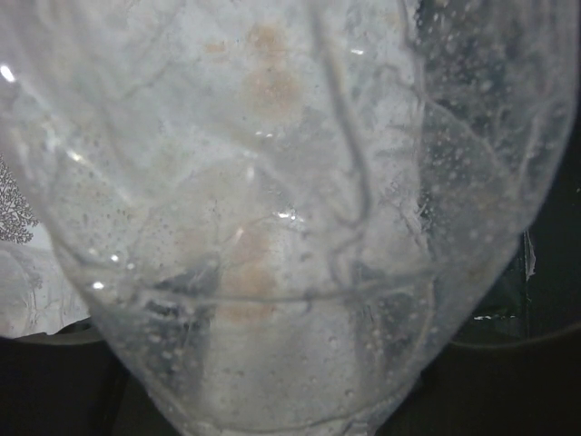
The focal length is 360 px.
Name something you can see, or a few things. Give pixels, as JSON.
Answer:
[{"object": "bottle", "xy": [273, 228]}]

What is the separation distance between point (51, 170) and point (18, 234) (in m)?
0.049

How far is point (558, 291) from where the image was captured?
9.09 inches

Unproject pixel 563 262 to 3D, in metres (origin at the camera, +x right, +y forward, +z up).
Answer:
(0.186, 0.234, -0.027)

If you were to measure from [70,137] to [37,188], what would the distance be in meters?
0.042

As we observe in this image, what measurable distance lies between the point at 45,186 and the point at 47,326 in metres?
0.096

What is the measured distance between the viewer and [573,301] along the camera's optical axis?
0.754 ft

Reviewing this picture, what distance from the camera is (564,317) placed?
22.8cm

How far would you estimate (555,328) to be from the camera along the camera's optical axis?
0.228 metres

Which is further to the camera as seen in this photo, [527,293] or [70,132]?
[70,132]

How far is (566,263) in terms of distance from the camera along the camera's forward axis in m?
0.233

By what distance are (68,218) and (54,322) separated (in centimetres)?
7.0

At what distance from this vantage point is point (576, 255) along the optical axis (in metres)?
0.234

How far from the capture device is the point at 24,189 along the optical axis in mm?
246

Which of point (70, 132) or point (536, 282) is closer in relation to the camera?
point (536, 282)

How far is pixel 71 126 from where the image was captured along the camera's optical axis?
0.254m

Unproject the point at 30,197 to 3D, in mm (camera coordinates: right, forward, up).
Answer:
(-176, 245, 17)
